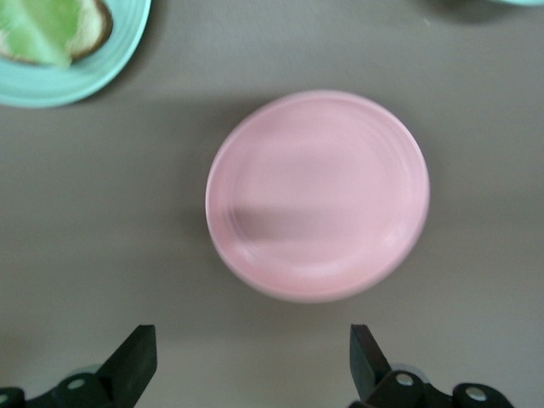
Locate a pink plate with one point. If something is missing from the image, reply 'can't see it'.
(316, 195)
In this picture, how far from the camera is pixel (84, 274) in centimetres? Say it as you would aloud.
thirty-three centimetres
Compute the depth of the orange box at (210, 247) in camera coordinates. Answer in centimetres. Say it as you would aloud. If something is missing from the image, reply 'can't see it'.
can't see it
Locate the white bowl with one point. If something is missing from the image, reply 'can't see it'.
can't see it
